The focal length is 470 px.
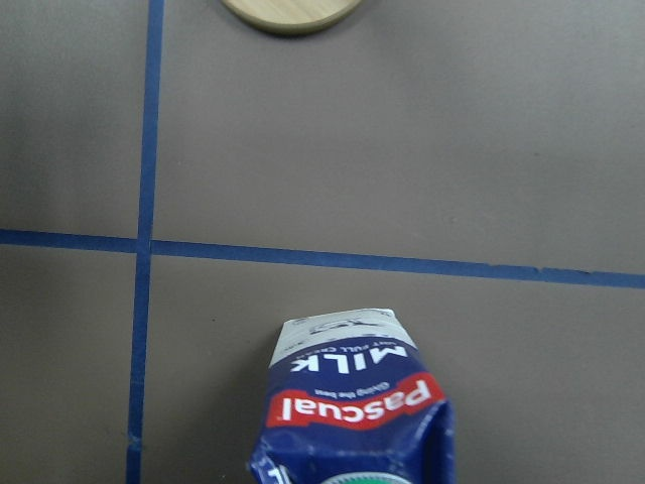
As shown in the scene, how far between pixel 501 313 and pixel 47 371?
12.20 inches

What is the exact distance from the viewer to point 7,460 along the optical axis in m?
0.32

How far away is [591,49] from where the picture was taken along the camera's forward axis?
310 mm

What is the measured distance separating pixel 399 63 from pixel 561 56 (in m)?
0.11

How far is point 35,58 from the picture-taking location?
30.7cm

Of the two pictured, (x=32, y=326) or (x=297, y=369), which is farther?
(x=32, y=326)

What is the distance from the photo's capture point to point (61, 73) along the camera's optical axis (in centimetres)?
30.8

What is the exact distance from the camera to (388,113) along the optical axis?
0.31m

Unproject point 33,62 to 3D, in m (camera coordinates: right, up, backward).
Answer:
(-0.191, 0.121, -0.308)

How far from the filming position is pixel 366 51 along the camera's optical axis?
0.31 metres

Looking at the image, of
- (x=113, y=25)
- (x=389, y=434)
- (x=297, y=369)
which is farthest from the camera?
(x=113, y=25)

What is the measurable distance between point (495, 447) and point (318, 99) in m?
0.27

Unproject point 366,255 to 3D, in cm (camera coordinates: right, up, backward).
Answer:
(2.9, -0.7, -31.5)

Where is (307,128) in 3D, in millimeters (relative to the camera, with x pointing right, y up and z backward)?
(-10, 77, -311)

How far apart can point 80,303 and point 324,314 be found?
0.539ft

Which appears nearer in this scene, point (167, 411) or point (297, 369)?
point (297, 369)

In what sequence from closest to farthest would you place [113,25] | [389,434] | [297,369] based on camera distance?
[389,434] < [297,369] < [113,25]

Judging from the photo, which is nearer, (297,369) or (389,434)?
(389,434)

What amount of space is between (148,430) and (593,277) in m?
0.32

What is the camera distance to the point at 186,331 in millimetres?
316

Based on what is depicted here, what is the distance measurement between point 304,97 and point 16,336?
0.25 meters

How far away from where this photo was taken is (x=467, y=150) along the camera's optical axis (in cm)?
31.2

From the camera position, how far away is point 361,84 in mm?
310
